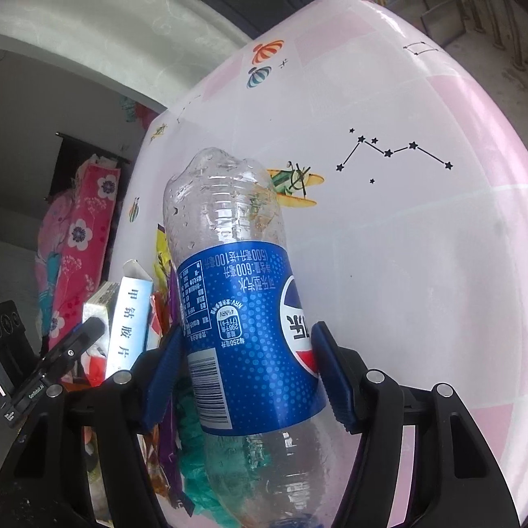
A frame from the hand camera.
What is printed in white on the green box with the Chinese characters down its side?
The box with Chinese characters down its side is white and pale blue, not green, and the characters are dark.
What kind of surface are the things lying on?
They are on a table with a pale pink and white covering printed with little pictures such as hot air balloons and stars.
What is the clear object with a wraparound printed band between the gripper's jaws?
A plastic drink bottle
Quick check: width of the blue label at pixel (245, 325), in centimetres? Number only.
5.5
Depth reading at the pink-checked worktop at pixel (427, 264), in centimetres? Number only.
10.3
